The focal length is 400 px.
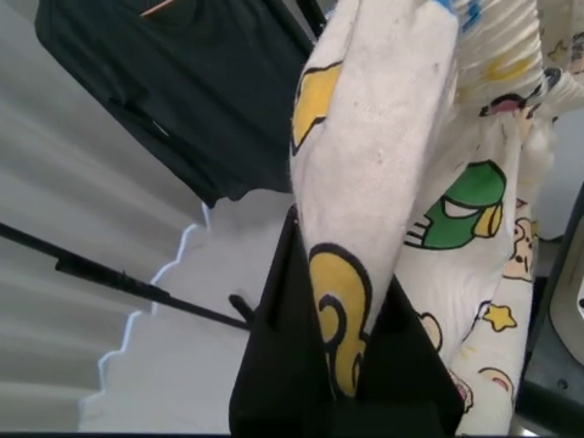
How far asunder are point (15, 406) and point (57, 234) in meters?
0.623

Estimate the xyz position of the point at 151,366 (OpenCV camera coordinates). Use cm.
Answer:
(-52.9, 55.8, 147.3)

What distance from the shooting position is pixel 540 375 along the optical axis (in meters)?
0.299

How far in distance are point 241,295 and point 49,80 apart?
90.1 centimetres

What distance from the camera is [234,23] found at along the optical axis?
596 millimetres

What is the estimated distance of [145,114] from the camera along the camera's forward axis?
0.817 meters

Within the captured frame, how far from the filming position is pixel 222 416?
4.100ft

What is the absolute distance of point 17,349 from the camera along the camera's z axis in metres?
1.294

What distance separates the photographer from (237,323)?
3.791ft

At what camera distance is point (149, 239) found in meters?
1.548

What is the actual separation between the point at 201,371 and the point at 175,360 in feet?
0.428

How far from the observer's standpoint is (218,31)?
0.610m

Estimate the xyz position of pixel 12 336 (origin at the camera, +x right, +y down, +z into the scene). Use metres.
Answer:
(-0.914, 0.385, 1.264)

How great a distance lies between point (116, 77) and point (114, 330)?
114.6cm

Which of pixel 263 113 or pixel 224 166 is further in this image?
pixel 224 166

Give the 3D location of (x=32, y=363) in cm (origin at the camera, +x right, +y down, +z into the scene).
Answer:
(-89.6, 49.8, 133.4)

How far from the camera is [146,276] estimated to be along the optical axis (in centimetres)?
160.3

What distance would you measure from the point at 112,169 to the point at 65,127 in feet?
0.660

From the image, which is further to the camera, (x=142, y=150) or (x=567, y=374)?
(x=142, y=150)

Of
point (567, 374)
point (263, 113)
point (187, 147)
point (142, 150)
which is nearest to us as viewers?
point (567, 374)

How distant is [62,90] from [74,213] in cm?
39.7

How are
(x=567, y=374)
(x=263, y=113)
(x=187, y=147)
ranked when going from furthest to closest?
(x=187, y=147), (x=263, y=113), (x=567, y=374)

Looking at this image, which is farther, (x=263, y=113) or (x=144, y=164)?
(x=144, y=164)
